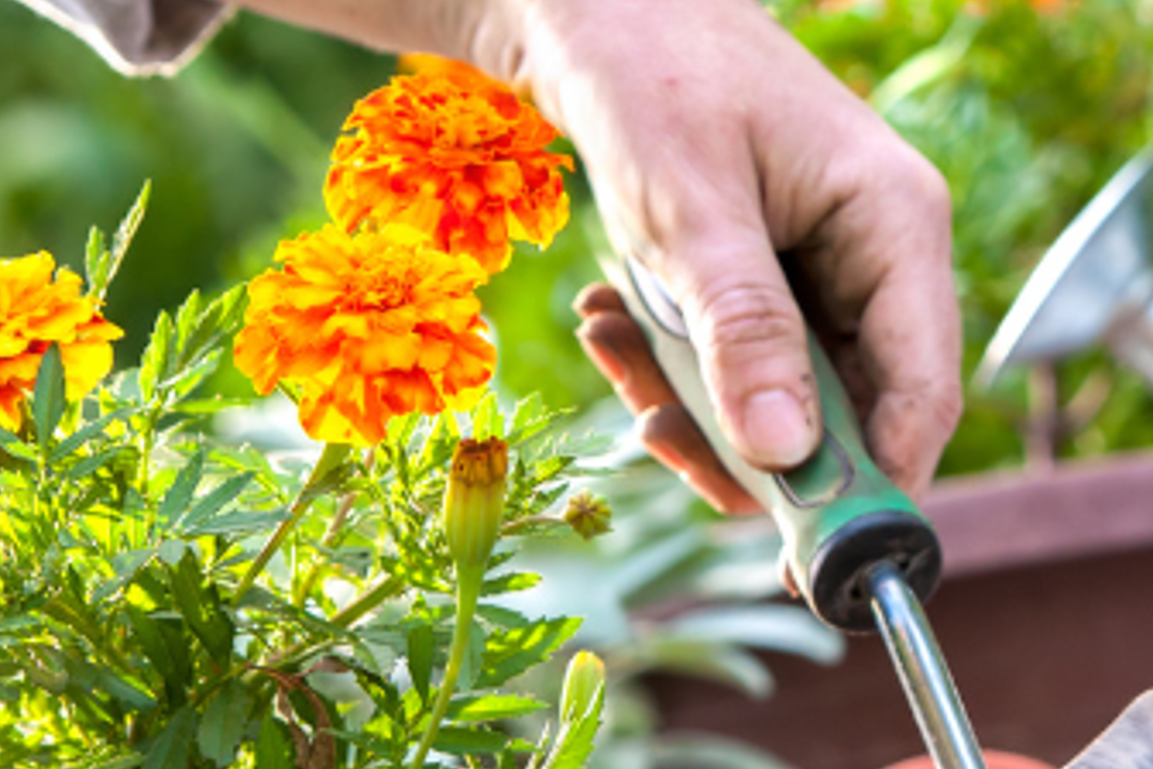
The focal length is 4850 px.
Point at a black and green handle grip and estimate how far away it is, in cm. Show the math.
Position in the image: (811, 492)
Edges: (605, 252), (924, 599)
Size in pixels = √((924 - 605)² + (599 - 252)²) = 471 px
True size ≈ 10.6 cm
Depth = focal length · true size / size in pixels = 4850 · 10.6 / 471 = 109.2 cm
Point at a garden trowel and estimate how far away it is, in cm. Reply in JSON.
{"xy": [883, 602], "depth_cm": 108.0}
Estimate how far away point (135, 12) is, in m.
1.265
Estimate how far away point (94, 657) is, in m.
1.001
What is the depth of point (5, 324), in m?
0.998
